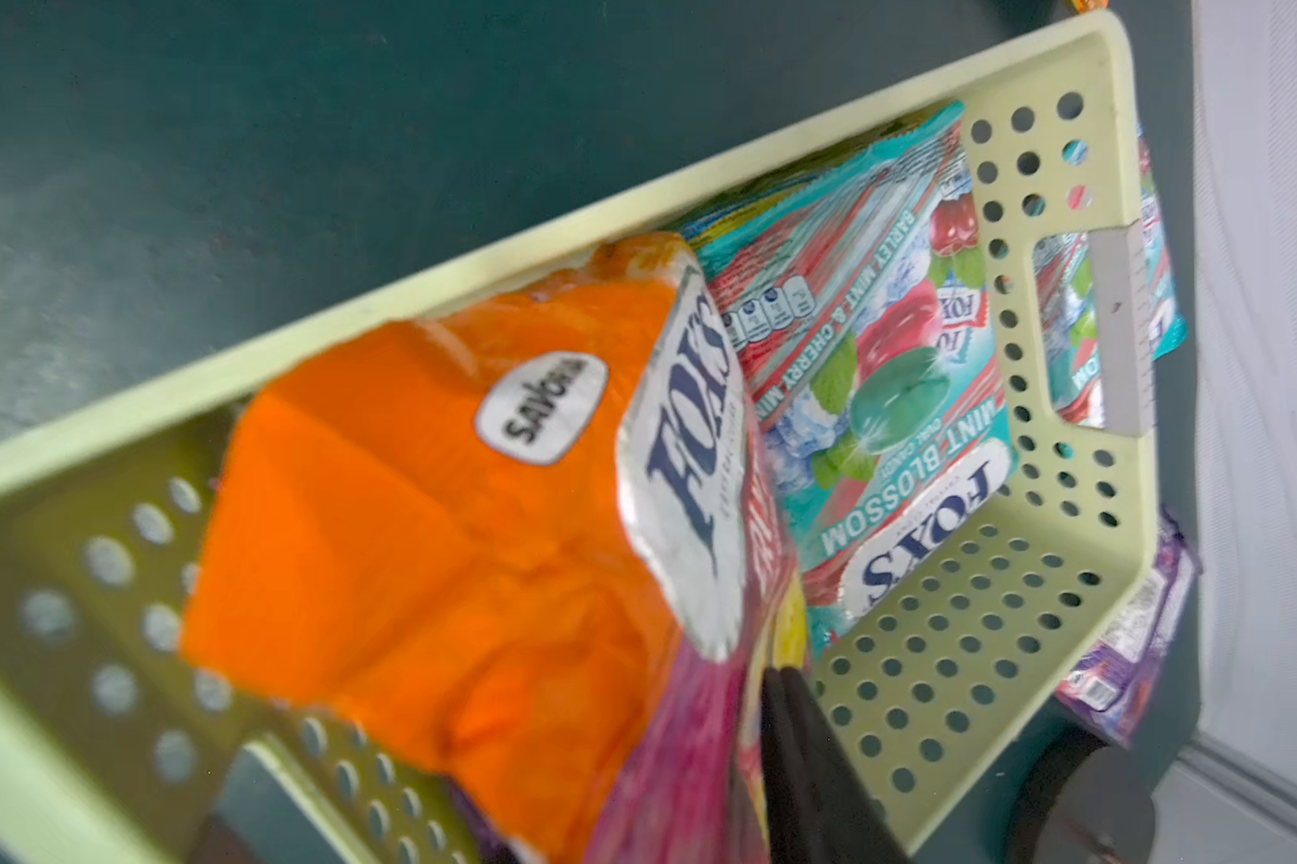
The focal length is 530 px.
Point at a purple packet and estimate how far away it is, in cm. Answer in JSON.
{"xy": [1107, 686], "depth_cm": 36.4}
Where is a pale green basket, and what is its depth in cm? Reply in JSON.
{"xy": [78, 741], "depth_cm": 8.7}
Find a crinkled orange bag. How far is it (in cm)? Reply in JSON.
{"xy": [500, 560], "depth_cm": 6.1}
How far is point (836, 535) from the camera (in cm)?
23.9
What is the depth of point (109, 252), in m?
0.141
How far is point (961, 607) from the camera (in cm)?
25.8
